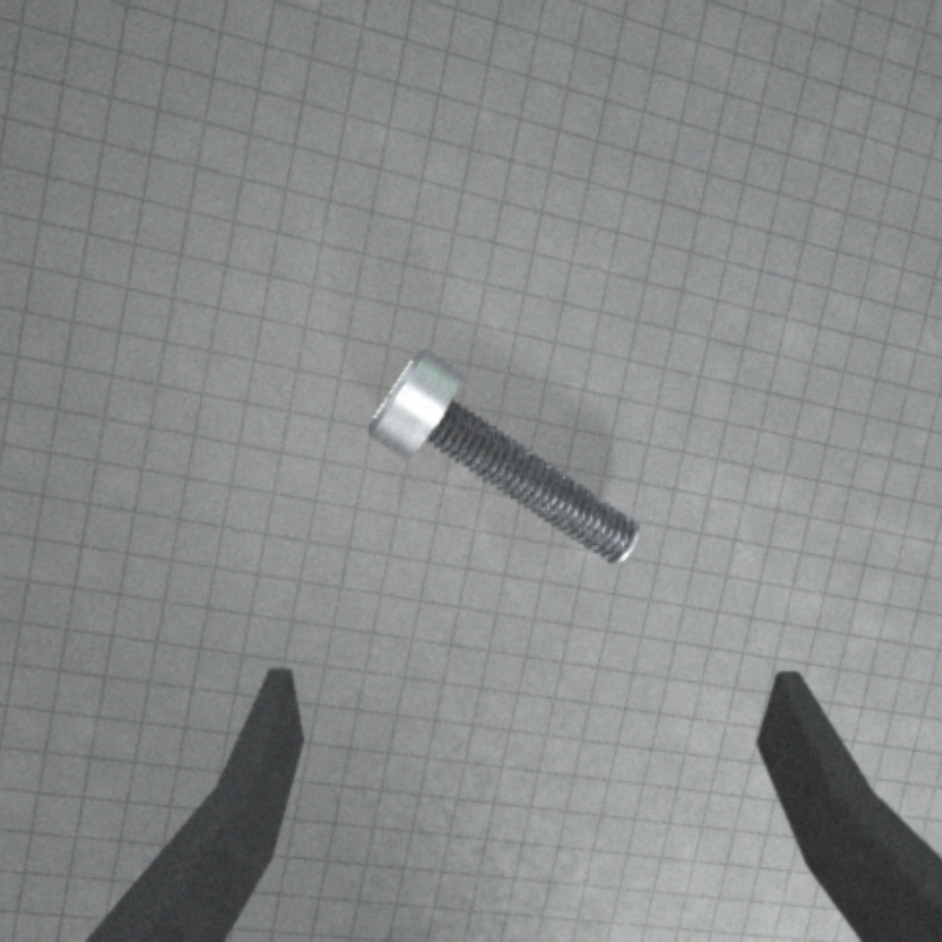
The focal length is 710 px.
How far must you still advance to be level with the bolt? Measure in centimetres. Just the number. 8.6
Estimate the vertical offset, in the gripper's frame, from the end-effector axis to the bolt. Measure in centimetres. up 0.8
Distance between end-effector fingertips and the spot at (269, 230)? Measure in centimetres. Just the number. 15.6
